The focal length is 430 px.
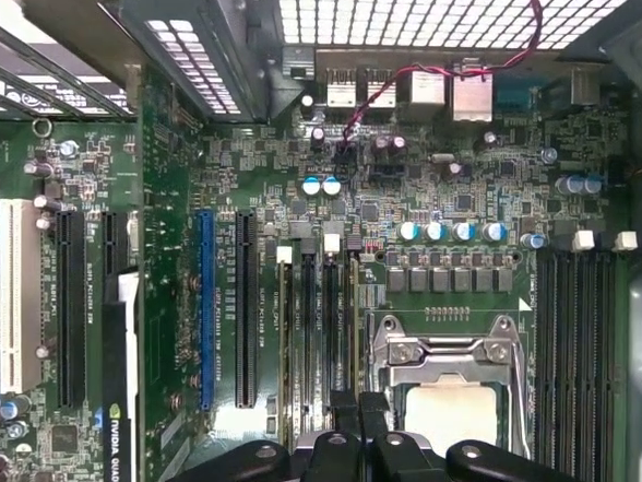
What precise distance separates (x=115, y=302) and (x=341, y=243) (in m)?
0.10

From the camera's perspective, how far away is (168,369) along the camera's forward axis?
6.05 inches

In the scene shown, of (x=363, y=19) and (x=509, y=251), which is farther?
(x=509, y=251)

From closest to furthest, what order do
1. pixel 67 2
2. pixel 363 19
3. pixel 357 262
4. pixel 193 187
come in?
pixel 67 2
pixel 363 19
pixel 193 187
pixel 357 262

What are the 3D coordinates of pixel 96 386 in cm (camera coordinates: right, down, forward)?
(-10.6, 6.9, 20.5)

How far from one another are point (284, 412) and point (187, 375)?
0.05 m

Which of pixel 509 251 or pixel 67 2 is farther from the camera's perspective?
pixel 509 251

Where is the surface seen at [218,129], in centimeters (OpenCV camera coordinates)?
(-4.8, -5.3, 20.6)

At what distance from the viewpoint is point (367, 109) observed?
0.643ft

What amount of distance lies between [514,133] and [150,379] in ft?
0.62

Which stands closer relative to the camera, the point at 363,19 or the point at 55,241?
the point at 363,19

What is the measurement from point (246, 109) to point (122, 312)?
99 millimetres

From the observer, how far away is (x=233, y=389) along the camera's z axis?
0.676 feet

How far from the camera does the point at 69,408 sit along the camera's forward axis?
0.672 ft

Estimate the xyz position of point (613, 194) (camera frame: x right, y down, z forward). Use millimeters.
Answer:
(144, -23, 209)

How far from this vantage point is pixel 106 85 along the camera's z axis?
16.1 cm

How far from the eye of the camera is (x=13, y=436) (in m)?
0.20

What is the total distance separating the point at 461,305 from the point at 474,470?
0.390 feet

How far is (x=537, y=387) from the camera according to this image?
20.7 centimetres

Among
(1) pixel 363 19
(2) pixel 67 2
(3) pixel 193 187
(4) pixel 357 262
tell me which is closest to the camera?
(2) pixel 67 2

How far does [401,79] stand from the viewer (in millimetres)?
186

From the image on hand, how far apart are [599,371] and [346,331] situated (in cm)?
12.7

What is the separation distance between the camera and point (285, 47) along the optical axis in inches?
6.73
